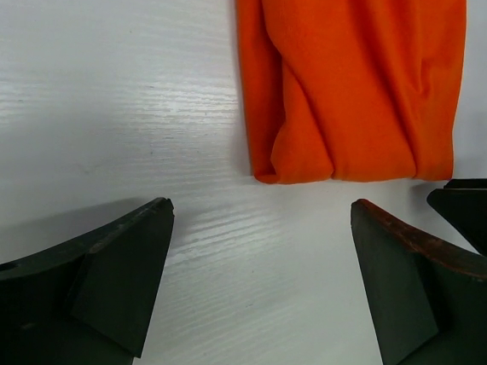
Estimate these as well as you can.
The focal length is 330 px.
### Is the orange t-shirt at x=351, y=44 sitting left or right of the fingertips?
right

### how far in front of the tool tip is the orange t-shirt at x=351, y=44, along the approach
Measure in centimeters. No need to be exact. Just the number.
9

